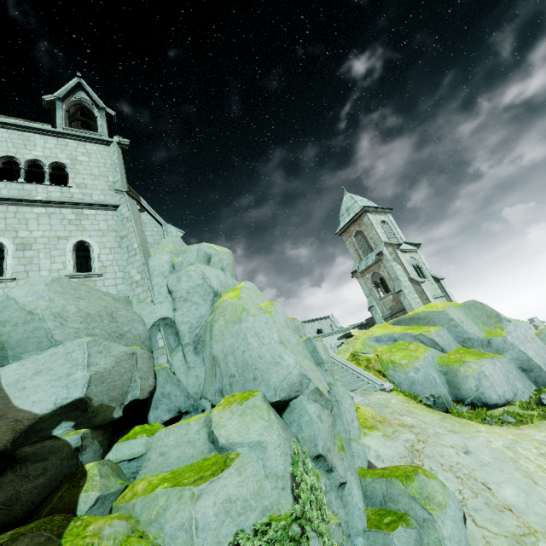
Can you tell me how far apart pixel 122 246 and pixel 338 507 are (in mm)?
13991

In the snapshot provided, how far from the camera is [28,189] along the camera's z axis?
44.1ft

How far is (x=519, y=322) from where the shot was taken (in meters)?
19.7

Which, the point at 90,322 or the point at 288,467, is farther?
the point at 90,322

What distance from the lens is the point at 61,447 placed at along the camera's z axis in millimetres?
6746

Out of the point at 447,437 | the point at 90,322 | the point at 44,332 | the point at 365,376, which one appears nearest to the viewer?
the point at 44,332

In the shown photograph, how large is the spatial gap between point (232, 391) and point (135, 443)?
326cm

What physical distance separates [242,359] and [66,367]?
466 cm

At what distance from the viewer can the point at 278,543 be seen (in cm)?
496

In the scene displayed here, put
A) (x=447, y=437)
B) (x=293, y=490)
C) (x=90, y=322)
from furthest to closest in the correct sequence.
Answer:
(x=447, y=437) → (x=90, y=322) → (x=293, y=490)

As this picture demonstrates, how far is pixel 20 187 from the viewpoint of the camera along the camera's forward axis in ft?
43.7

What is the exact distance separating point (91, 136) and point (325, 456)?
2036 centimetres

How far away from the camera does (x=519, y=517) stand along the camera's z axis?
779cm

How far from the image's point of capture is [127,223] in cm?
1455

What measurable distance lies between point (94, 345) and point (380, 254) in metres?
29.3

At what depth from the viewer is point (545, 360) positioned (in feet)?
59.7

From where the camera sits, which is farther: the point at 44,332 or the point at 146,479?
the point at 44,332

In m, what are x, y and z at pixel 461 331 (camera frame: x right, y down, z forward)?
(13.80, 4.27, 19.94)

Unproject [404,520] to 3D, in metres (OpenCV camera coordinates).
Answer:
(3.69, 6.93, 7.63)

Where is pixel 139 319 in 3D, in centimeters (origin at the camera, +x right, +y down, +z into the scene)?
(-575, 200, 1176)

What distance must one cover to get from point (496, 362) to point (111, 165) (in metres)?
27.1

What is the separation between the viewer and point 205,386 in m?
9.37
